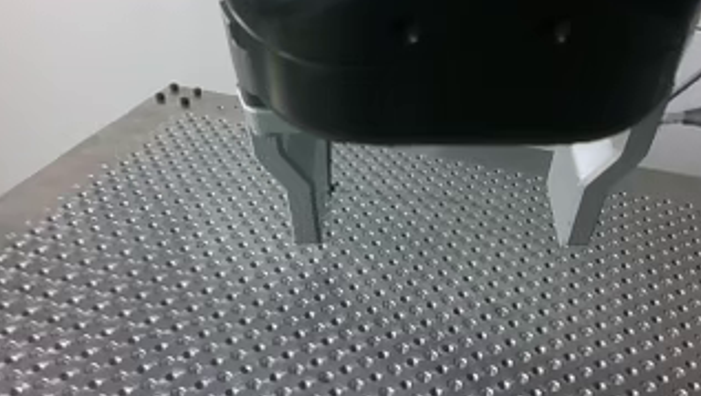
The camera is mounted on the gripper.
The distance between the lens and the spot at (x=279, y=352) is 45cm.
The camera sees the spot at (x=158, y=392) at a depth of 42cm.
In camera coordinates, the spot at (x=474, y=158) has a depth of 69cm.
Looking through the camera, the spot at (x=419, y=290) is about 50cm away.
The camera's distance to the spot at (x=29, y=49) comes out to 143cm.
Measured from the camera, the spot at (x=191, y=189) is 62cm away.
The z-distance from the camera to the spot at (x=65, y=25) is 137cm.
